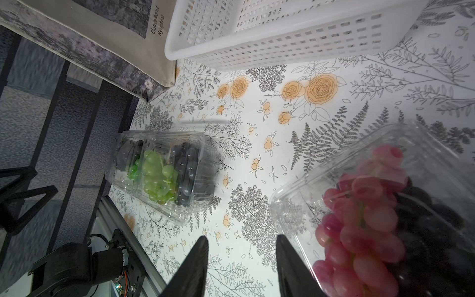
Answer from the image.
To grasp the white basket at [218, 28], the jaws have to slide left.
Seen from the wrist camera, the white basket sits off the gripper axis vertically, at 14.2 centimeters up.
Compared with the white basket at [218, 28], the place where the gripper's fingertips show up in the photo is lower.
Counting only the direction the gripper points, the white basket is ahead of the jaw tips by 33.1 centimeters.
